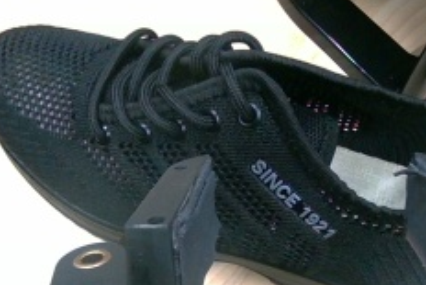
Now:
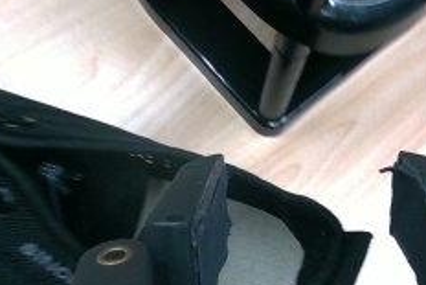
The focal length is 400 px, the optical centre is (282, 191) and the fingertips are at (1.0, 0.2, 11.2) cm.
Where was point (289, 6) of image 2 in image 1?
out of view
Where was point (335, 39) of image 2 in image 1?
out of view
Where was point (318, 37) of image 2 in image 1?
out of view
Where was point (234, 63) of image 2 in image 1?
[374, 58]
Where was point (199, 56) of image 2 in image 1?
[343, 53]
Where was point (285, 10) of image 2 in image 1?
out of view
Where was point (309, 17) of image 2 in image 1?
out of view
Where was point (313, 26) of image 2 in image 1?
out of view
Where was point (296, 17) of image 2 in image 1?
out of view
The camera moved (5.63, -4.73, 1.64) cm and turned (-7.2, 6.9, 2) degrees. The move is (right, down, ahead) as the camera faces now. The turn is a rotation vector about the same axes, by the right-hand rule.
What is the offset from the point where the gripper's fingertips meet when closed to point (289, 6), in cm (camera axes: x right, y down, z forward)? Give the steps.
Match in image 1: out of view, so can't triangulate
Estimated depth: about 14.8 cm
Right of the camera = (x - centre x) * depth / focal length = (289 - 282) * 14.8 / 400 = 0.3 cm
Down from the camera = (y - centre y) * depth / focal length = (6 - 191) * 14.8 / 400 = -6.8 cm
From the fingertips = (right, down, depth) - fingertips = (0.3, -6.8, 14.8) - (1.0, 0.2, 11.2) = (-0.7, -7.0, 3.6) cm
Is that point where the fingertips would close? no
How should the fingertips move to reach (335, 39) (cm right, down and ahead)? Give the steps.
Match in image 1: out of view, so can't triangulate
Estimated depth: about 16.0 cm
Right of the camera = (x - centre x) * depth / focal length = (335 - 282) * 16.0 / 400 = 2.1 cm
Down from the camera = (y - centre y) * depth / focal length = (39 - 191) * 16.0 / 400 = -6.1 cm
From the fingertips = (right, down, depth) - fingertips = (2.1, -6.1, 16.0) - (1.0, 0.2, 11.2) = (1.1, -6.3, 4.8) cm
Is that point where the fingertips would close? no
